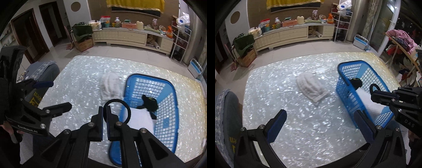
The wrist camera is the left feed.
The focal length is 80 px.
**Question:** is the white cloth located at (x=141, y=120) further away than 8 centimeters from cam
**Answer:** yes

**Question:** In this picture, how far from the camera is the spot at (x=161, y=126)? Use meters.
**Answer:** around 0.200 meters

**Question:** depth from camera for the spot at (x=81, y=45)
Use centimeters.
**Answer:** around 141.8 centimeters

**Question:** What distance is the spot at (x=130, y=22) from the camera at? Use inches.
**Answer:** around 40.1 inches

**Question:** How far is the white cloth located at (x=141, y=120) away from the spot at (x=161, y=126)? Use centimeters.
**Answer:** around 10.8 centimeters

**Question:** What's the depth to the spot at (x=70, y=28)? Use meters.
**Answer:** around 1.563 meters

